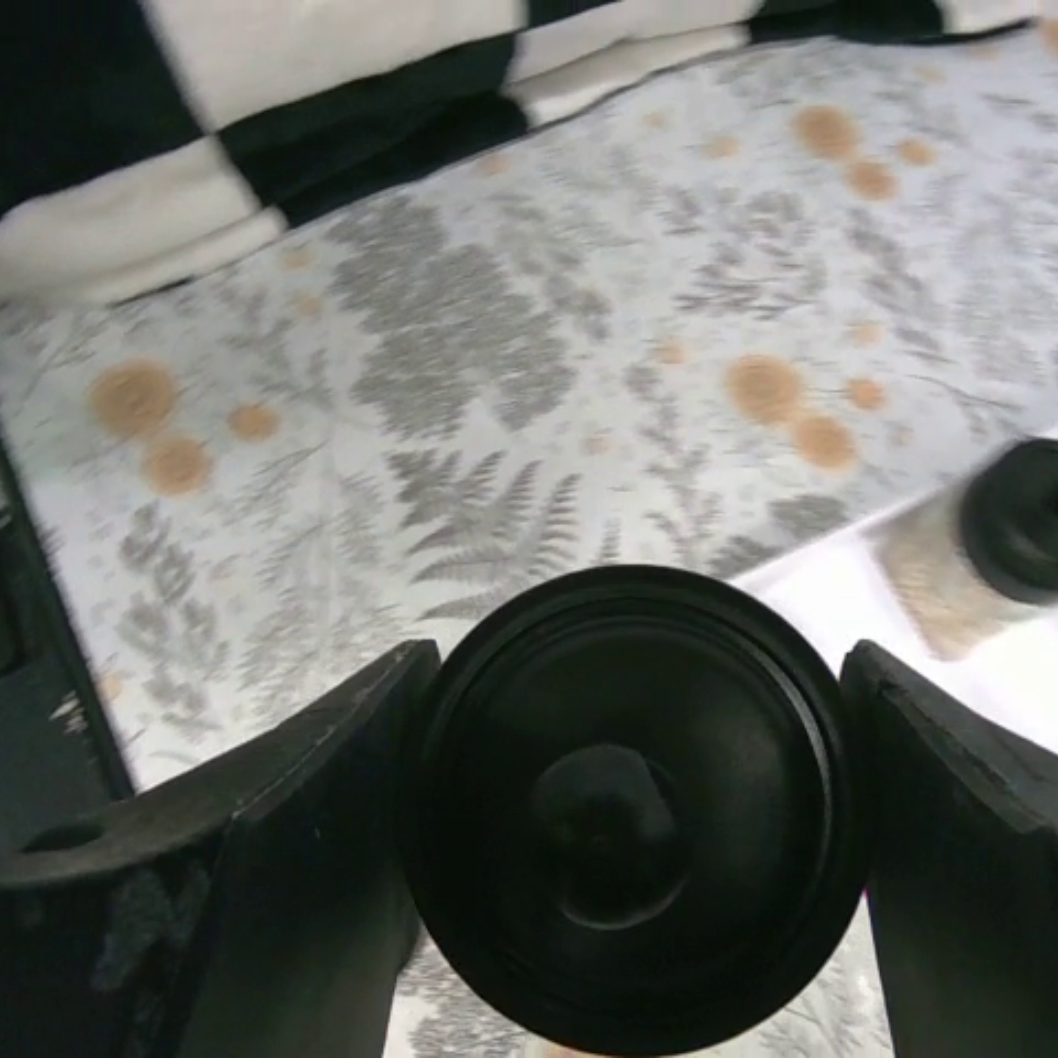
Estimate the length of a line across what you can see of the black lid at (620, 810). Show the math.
Physical size: about 5.8 cm
Opposite edges: (402, 810), (867, 810)
Size in the image = 867 - 402 = 465 px
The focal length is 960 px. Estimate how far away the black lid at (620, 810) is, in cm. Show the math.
Depth = focal length * physical size / size in the image = 960 * 5.8 / 465 = 12.0 cm
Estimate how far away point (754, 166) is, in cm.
54.2
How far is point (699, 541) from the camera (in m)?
0.456
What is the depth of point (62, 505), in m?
0.416
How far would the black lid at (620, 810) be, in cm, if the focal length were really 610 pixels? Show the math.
Depth = focal length * physical size / size in the image = 610 * 5.8 / 465 = 7.6 cm
